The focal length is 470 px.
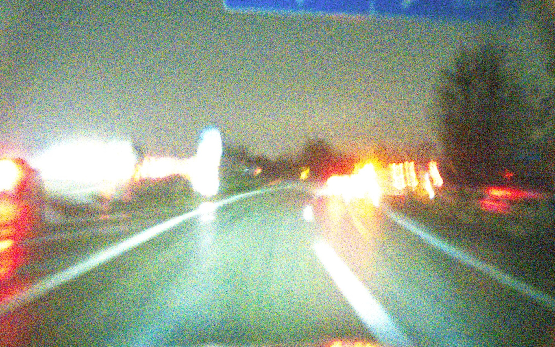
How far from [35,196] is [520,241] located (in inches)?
643

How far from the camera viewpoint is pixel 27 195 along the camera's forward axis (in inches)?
756

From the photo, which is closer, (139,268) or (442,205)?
(139,268)

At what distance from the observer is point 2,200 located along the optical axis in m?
16.7

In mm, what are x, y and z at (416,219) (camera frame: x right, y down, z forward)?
(4913, 1699, 16979)

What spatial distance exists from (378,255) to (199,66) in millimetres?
20811

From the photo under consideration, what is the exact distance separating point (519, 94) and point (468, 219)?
16911mm

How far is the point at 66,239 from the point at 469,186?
14.4 m

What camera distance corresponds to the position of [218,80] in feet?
91.2

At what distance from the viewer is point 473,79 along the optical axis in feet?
97.6

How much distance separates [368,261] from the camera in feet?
27.3

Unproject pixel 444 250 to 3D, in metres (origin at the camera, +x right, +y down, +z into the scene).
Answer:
(3.54, 1.66, 10.17)

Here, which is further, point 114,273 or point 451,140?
point 451,140

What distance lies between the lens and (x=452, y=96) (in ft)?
103

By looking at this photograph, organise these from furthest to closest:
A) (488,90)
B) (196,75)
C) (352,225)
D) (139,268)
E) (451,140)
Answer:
(451,140), (488,90), (196,75), (352,225), (139,268)

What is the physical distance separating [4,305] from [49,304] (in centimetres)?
45

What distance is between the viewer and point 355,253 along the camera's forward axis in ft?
30.3

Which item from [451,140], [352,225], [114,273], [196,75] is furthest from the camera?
[451,140]

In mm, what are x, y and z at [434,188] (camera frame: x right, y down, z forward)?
(9100, 1046, 27836)

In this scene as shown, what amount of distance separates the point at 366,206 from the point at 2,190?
16.4 metres

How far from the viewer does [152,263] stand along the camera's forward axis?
25.2 feet

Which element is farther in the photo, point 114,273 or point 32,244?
point 32,244

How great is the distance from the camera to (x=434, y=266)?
8.20 meters
